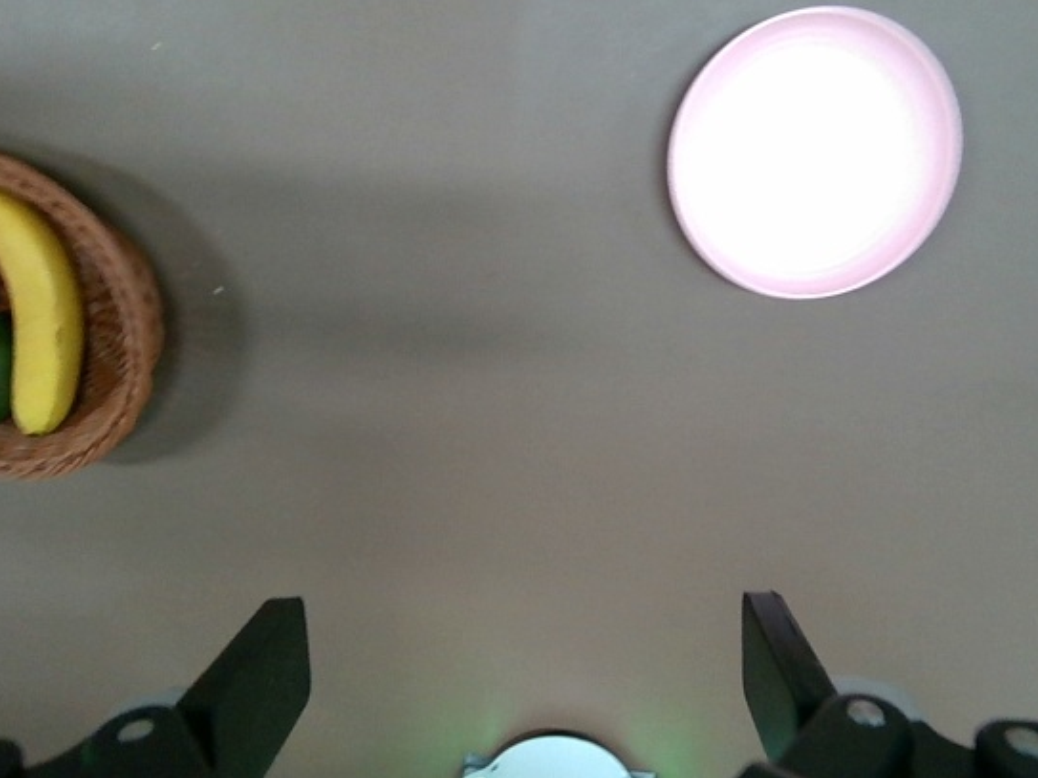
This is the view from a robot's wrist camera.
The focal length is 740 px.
The pink plate measures 20.3 centimetres across.
The camera is separated from the banana by 52.7 centimetres.
The distance from the camera to the pink plate is 52.4 centimetres.
